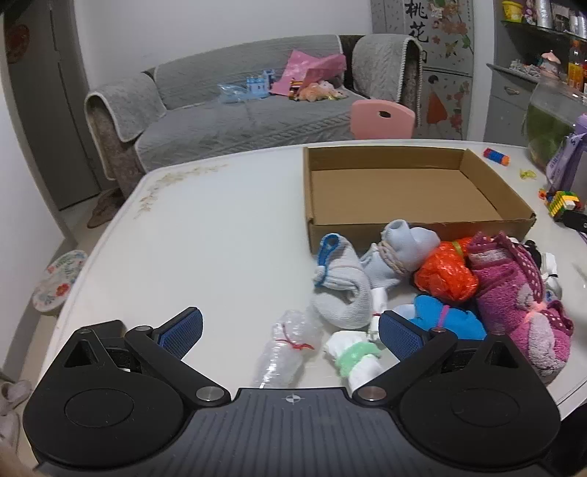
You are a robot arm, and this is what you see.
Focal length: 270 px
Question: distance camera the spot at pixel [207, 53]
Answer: It's about 51.1in away.

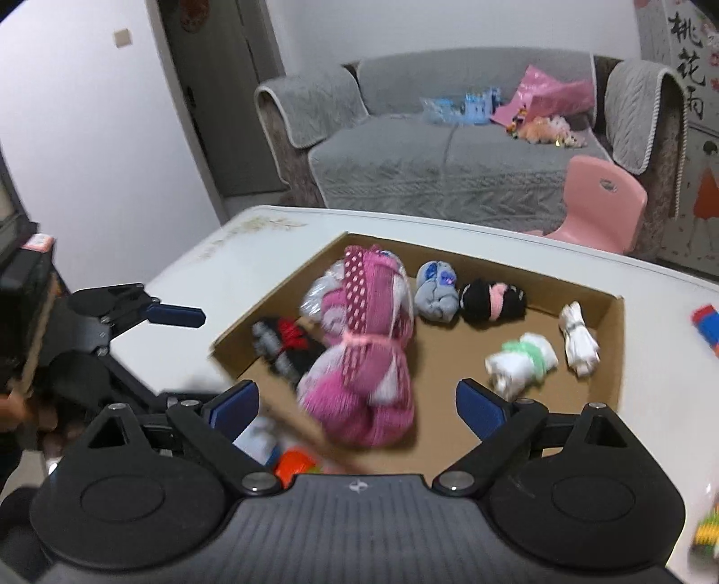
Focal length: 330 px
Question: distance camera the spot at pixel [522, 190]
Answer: It's about 35.4in away.

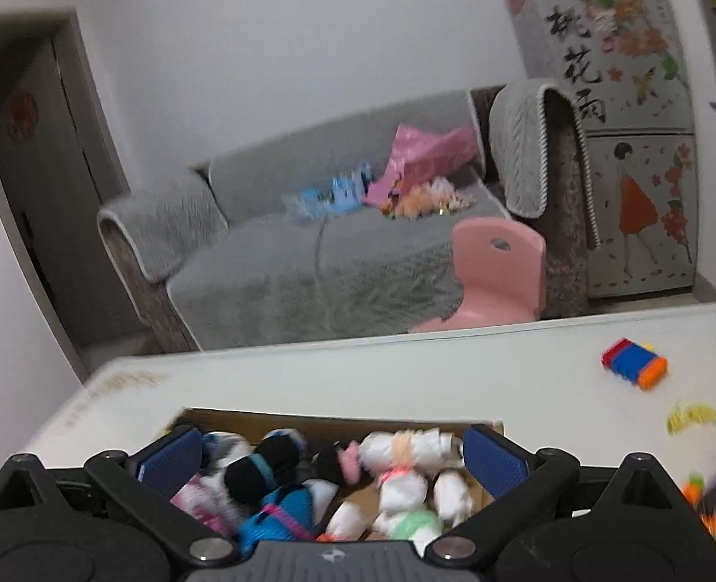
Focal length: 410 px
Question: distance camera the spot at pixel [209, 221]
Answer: It's about 64.9in away.

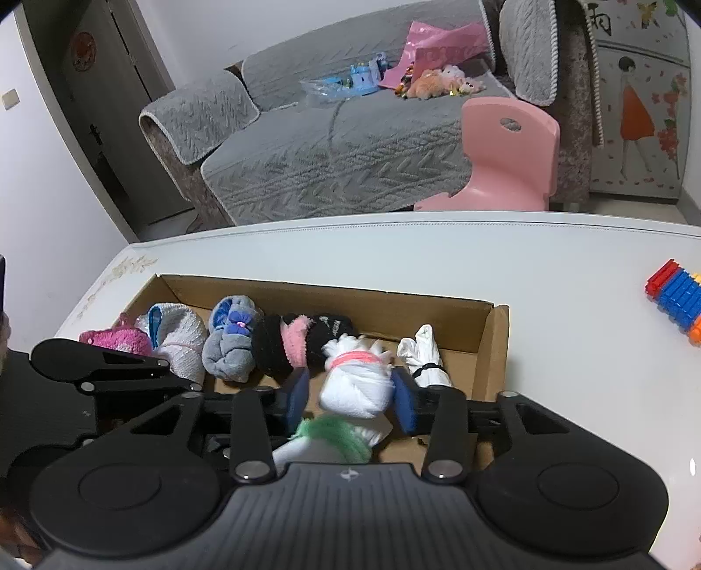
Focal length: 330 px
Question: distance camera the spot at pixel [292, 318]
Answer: It's about 8.3in away.

